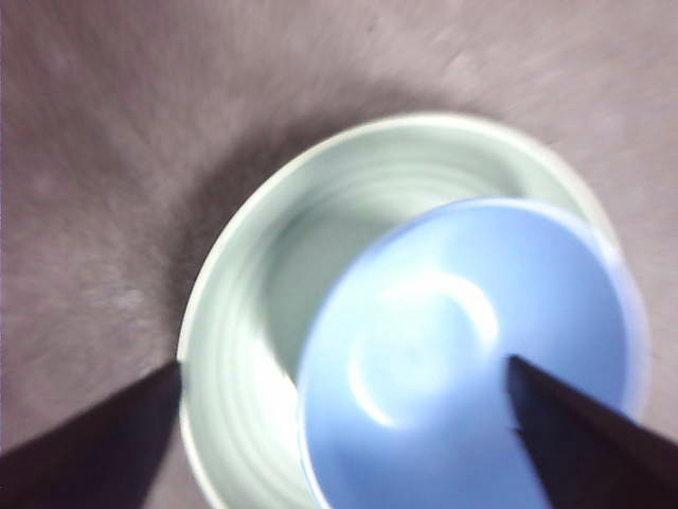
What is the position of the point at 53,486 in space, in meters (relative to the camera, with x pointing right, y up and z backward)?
(-0.046, -0.036, -0.075)

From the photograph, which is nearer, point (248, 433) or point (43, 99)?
point (43, 99)

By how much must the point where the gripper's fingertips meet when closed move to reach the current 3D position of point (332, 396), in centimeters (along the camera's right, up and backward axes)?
(-0.7, -3.0, -8.0)

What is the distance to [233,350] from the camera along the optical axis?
19.1cm

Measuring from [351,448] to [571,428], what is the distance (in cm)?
12.5

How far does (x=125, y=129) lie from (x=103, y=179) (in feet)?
0.067

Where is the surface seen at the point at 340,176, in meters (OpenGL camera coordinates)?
(-0.003, 0.032, -0.193)

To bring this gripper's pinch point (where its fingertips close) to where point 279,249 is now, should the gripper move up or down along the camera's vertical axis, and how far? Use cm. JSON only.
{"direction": "up", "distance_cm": 3.2}

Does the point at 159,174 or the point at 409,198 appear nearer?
the point at 159,174

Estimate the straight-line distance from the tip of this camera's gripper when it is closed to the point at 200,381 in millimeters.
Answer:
82

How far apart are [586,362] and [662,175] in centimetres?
11.7

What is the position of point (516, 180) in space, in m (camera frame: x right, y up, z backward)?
(0.073, 0.032, -0.207)

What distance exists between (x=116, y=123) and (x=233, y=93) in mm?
45

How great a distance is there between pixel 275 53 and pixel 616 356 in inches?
7.23

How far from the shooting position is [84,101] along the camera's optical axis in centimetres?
17.6

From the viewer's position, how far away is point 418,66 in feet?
0.681

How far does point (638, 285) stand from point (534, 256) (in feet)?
0.306

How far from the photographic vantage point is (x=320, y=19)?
0.637 ft

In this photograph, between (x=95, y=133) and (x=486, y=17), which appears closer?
(x=95, y=133)

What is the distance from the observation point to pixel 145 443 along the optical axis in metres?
0.102

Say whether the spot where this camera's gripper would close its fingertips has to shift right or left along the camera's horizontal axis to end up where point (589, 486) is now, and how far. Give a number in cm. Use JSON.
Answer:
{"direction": "right", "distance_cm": 4.2}

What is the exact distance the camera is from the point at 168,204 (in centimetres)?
18.8

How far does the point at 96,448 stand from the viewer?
0.086m

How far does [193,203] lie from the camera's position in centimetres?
19.0

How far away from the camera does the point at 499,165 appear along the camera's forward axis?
204 mm
